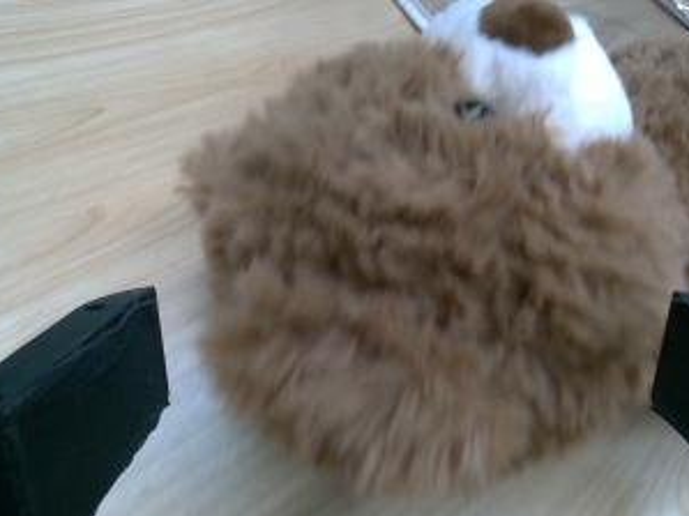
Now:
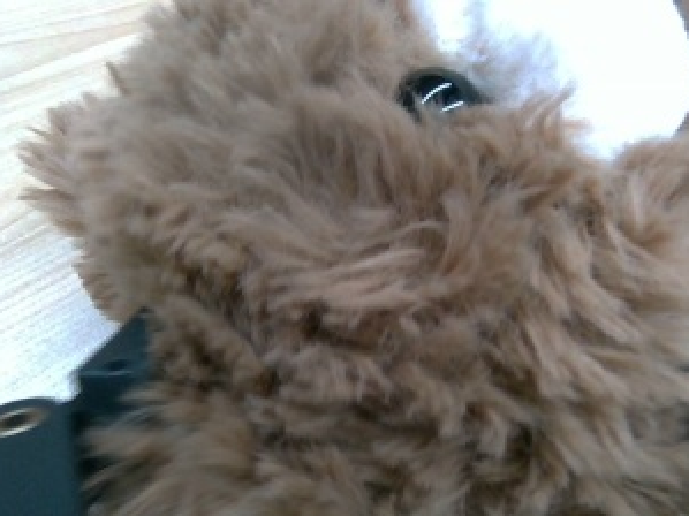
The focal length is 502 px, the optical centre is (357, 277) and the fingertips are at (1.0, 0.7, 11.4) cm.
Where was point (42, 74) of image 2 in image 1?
[158, 119]
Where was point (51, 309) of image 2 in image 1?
[169, 294]
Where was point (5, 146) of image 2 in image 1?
[131, 171]
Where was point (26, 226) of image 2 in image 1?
[147, 233]
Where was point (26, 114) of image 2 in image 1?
[146, 148]
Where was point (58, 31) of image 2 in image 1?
[169, 86]
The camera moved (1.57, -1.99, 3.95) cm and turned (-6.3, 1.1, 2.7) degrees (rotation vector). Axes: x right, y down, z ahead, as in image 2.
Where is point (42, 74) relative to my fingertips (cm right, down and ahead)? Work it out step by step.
Same point in image 1: (158, 119)
Lens distortion: small
With the camera's turn undone = (158, 119) rotated by (6.3, -1.1, -2.7) degrees = (129, 65)
Shift in x = 129 − 42 = 87 px
Pixels from centre = 129 − 357 = -228 px
Depth = (focal length × move right − pixels from centre × move ahead) ÷ shift = (502 × 1.57 − (-228) × 3.95) ÷ 87 = (788.14 − (-900.6)) ÷ 87 = 1688.74 ÷ 87 = 19.4 cm
Right of the camera = (x − centre x) × depth ÷ focal length = (42 − 357) × 19.4 ÷ 502 = -12.2 cm
Down from the camera = (y − centre y) × depth ÷ focal length = (74 − 277) × 19.4 ÷ 502 = -7.8 cm
Offset = (right, down, depth) − fingertips = (-12.2, -7.8, 19.4) − (1.0, 0.7, 11.4) = (-13.2, -8.5, 8.0) cm
Between the fingers? no
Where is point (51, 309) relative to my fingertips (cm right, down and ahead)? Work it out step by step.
Same point in image 1: (169, 294)
Lens distortion: small
With the camera's turn undone = (169, 294) rotated by (6.3, -1.1, -2.7) degrees = (157, 248)
Shift in x = 157 − 51 = 106 px
Pixels from centre = 157 − 357 = -200 px
Depth = (focal length × move right − pixels from centre × move ahead) ÷ shift = (502 × 1.57 − (-200) × 3.95) ÷ 106 = (788.14 − (-790)) ÷ 106 = 1578.14 ÷ 106 = 14.9 cm
Right of the camera = (x − centre x) × depth ÷ focal length = (51 − 357) × 14.9 ÷ 502 = -9.1 cm
Down from the camera = (y − centre y) × depth ÷ focal length = (309 − 277) × 14.9 ÷ 502 = 0.9 cm
Offset = (right, down, depth) − fingertips = (-9.1, 0.9, 14.9) − (1.0, 0.7, 11.4) = (-10.1, 0.2, 3.5) cm
Between the fingers? no
